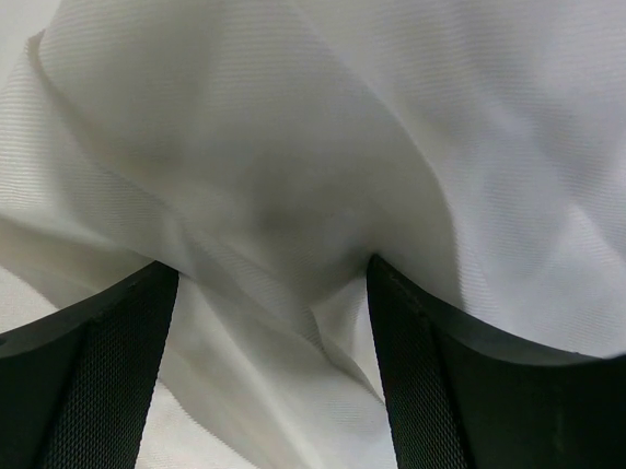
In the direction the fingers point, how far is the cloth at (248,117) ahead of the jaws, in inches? Close to 0.8 in.
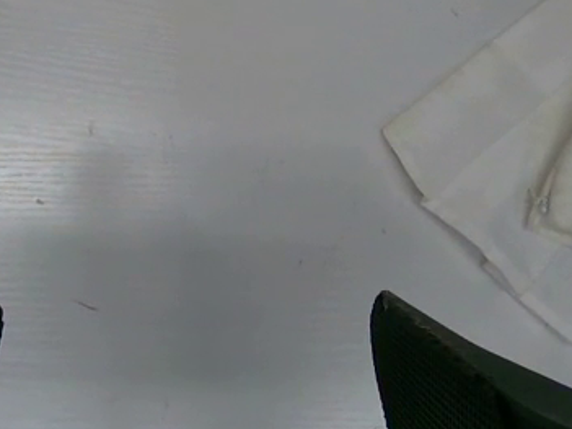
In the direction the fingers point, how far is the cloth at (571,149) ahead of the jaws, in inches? Close to 7.4 in.
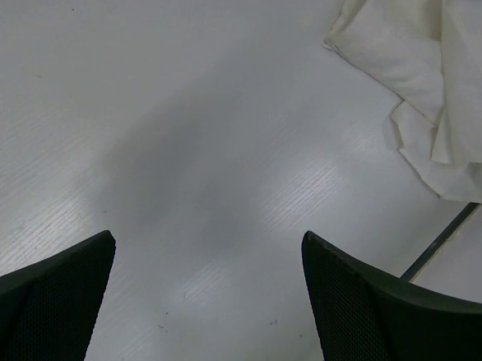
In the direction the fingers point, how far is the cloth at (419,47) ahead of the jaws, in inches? Close to 11.2 in.
